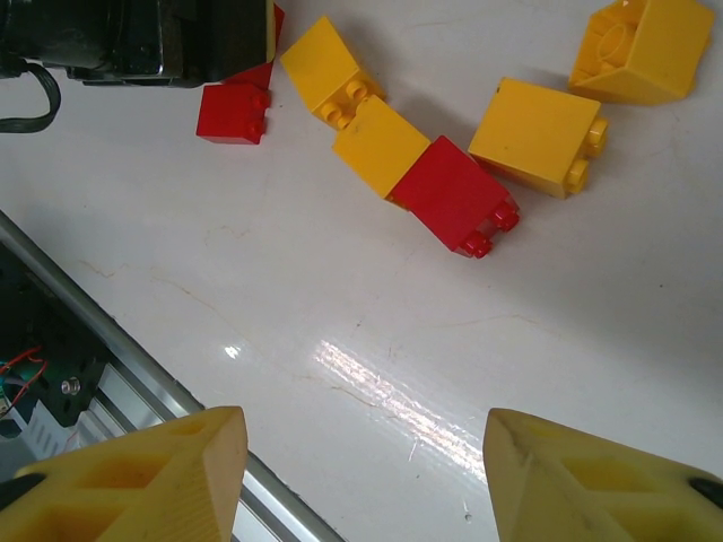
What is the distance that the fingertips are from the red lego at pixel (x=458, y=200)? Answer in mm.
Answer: about 111 mm
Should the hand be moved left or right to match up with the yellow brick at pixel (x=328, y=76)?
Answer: left
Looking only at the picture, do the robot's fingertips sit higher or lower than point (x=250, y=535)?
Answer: higher
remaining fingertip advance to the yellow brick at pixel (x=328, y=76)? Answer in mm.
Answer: about 160 mm
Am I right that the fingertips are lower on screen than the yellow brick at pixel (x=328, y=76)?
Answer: yes
